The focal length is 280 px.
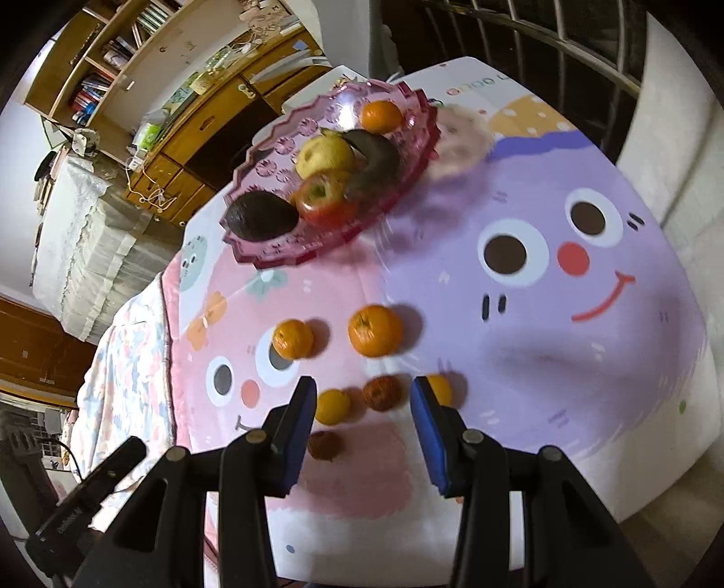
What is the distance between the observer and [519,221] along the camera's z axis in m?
0.22

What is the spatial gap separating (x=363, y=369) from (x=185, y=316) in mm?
343

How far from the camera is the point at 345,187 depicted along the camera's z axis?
23.4 centimetres

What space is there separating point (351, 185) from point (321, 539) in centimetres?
35.5

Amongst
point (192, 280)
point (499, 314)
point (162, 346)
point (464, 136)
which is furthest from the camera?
point (162, 346)

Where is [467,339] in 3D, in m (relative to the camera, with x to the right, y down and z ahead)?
(0.086, 0.023, 0.216)

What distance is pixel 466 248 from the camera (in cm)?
23.5

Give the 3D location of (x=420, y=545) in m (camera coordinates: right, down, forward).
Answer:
(0.052, 0.212, 0.181)

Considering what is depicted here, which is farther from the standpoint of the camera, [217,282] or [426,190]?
[217,282]

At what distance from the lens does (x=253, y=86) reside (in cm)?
76.9

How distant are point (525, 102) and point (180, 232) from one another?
169.6 centimetres

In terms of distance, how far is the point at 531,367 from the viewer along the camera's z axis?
18.8cm

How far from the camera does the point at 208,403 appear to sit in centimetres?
33.0

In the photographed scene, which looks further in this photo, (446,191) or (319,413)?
(446,191)

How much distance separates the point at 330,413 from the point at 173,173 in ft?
4.44

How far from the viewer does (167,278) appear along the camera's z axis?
0.70 metres

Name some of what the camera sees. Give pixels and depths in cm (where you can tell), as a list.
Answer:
- dark banana (376, 163): 23.7 cm
- purple glass fruit plate (272, 253)

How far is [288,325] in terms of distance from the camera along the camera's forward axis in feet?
0.84
